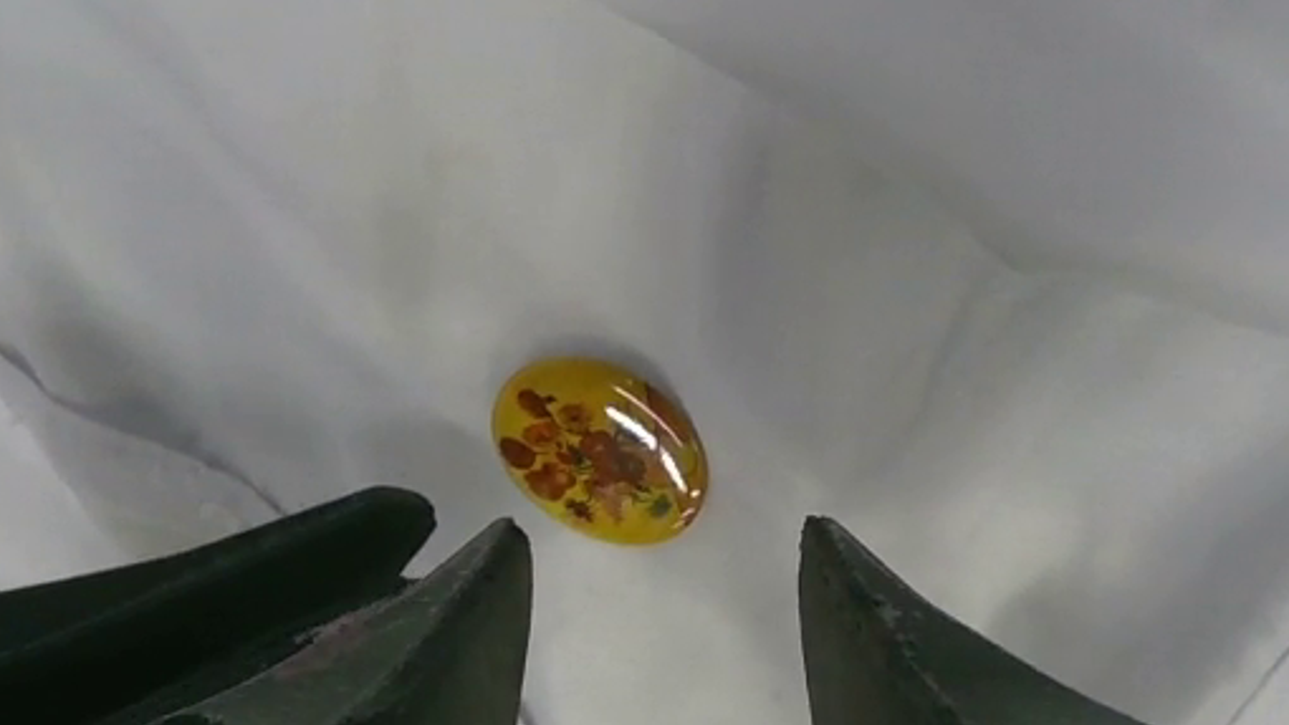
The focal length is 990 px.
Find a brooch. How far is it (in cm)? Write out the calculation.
Position in the image: (600, 448)
Edge pixels: (498, 398), (704, 501)
Size in pixels = √((704 − 498)² + (501 − 398)²) = 230 px
True size ≈ 4.3 cm
Distance = focal length × true size ÷ size in pixels = 990 × 4.3 ÷ 230 = 18.5 cm
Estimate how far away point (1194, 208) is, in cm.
11.3
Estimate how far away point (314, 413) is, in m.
0.22
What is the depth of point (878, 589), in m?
0.11
